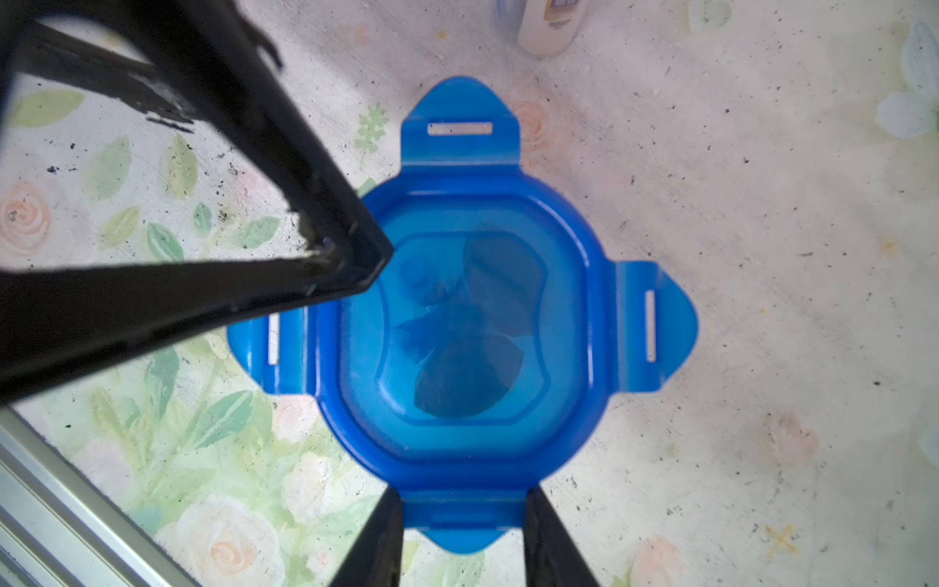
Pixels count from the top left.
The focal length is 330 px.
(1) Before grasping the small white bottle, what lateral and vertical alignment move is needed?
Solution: 51 mm to the right / 146 mm up
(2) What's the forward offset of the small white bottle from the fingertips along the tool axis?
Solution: 205 mm
